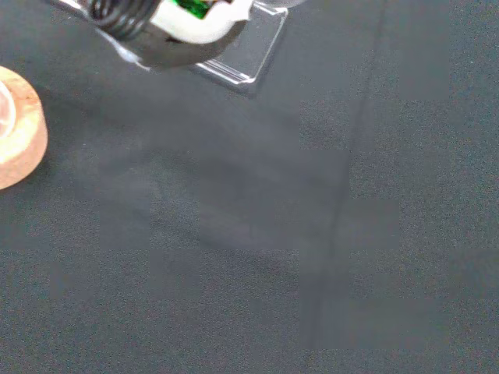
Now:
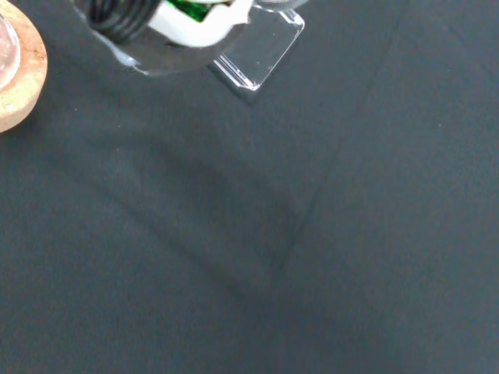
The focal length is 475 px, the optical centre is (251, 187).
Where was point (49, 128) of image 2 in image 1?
[63, 166]
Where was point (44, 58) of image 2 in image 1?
[37, 102]
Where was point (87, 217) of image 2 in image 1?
[116, 236]
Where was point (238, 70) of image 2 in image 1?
[231, 69]
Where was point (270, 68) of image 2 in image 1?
[262, 58]
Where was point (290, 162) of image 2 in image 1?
[310, 137]
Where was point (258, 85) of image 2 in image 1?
[255, 76]
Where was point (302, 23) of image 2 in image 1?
[285, 11]
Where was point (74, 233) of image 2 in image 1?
[107, 253]
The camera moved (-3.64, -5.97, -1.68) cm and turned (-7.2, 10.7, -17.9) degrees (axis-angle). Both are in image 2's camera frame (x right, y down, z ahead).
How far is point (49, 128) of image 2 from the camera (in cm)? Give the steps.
Match in image 1: (63, 166)
Lens distortion: small
Corrected for the turn = (63, 166) rotated by (7.2, -10.7, 17.9) degrees = (-26, 22)
Shift in y = 22 - 128 = -106 px
Pixels from centre = 22 - 187 = -165 px
Depth = (focal length * move down - pixels from centre * move ahead) / shift = (475 * (-5.97) - (-165) * (-1.68)) / (-106) = (-2835.75 - 277.2) / (-106) = -3112.95 / (-106) = 29.4 cm
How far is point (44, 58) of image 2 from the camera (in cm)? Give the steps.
Match in image 1: (37, 102)
Lens distortion: small
Corrected for the turn = (37, 102) rotated by (7.2, -10.7, 17.9) degrees = (-38, -61)
Shift in y = -61 - 58 = -119 px
Pixels from centre = -61 - 187 = -248 px
Depth = (focal length * move down - pixels from centre * move ahead) / shift = (475 * (-5.97) - (-248) * (-1.68)) / (-119) = (-2835.75 - 416.64) / (-119) = -3252.39 / (-119) = 27.3 cm
